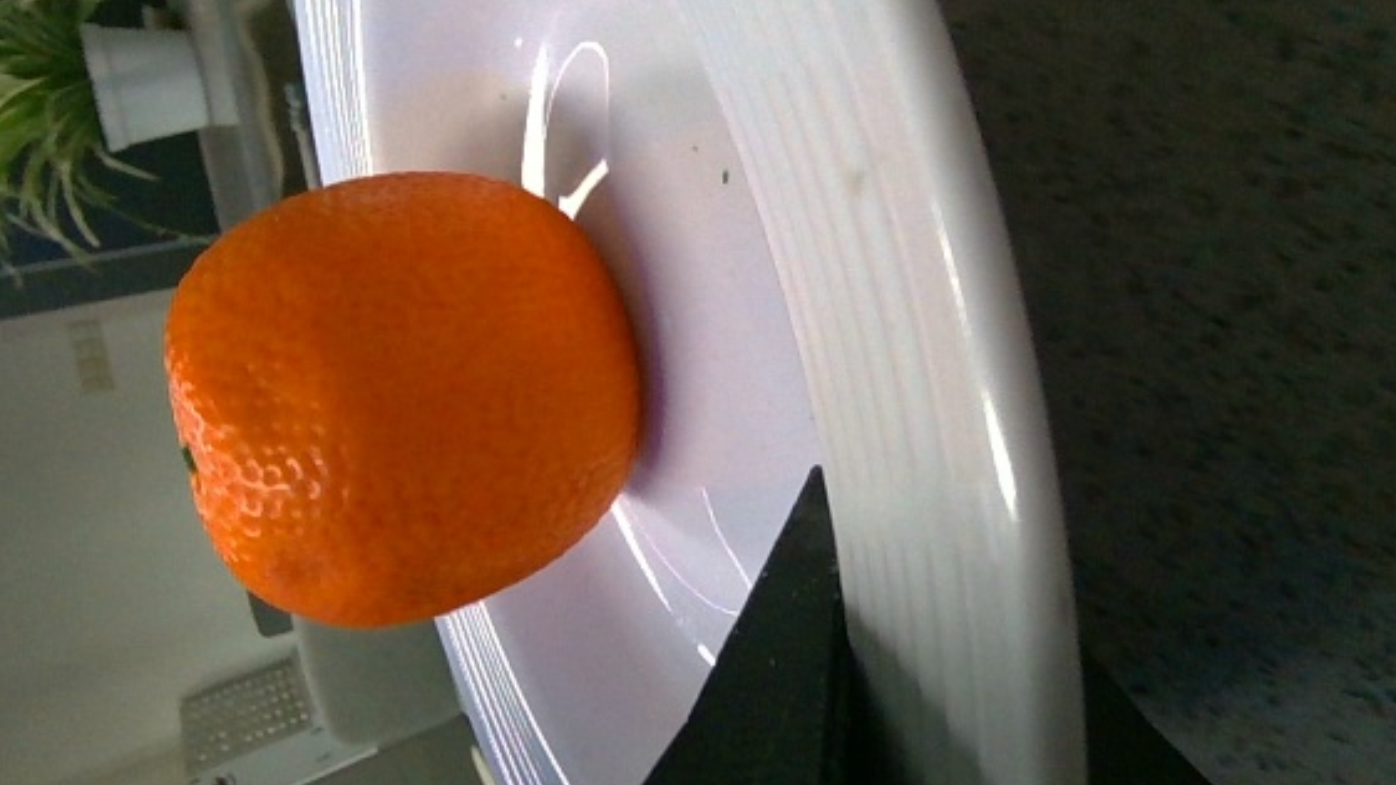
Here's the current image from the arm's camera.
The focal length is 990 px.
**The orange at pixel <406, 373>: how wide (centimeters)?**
about 6.2 cm

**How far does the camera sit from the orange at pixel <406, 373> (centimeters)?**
about 12.8 cm

